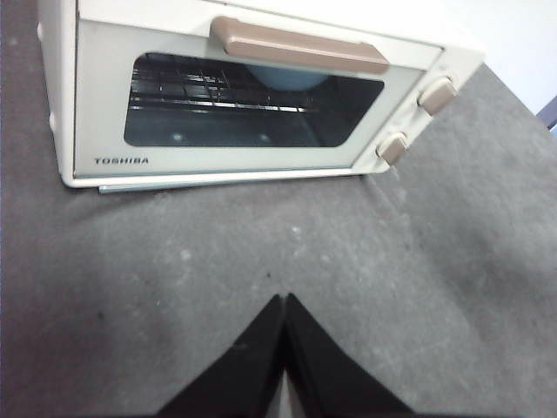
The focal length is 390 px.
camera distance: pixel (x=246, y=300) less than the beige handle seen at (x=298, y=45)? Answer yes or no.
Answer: no
